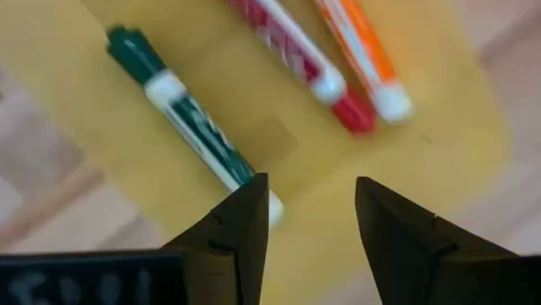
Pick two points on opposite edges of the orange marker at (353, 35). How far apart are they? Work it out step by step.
Physical size ~ 1.7 cm
Opposite edges: (340, 43), (371, 26)
Apparent size = sqrt((371 - 340)**2 + (43 - 26)**2) = 35 px
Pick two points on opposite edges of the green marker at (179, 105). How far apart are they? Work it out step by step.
Physical size ~ 1.5 cm
Opposite edges: (166, 116), (190, 96)
Apparent size = sqrt((190 - 166)**2 + (116 - 96)**2) = 31 px
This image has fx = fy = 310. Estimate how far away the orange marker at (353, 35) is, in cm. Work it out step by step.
Distance from the camera = focal length * physical size / apparent size = 310 * 1.7 / 35 = 15.1 cm
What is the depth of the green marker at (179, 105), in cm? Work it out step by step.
Distance from the camera = focal length * physical size / apparent size = 310 * 1.5 / 31 = 15.0 cm
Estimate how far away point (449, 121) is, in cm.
18.6
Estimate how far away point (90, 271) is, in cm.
3.5
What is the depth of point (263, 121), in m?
0.173
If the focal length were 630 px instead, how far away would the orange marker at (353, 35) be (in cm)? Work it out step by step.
Distance from the camera = focal length * physical size / apparent size = 630 * 1.7 / 35 = 30.6 cm
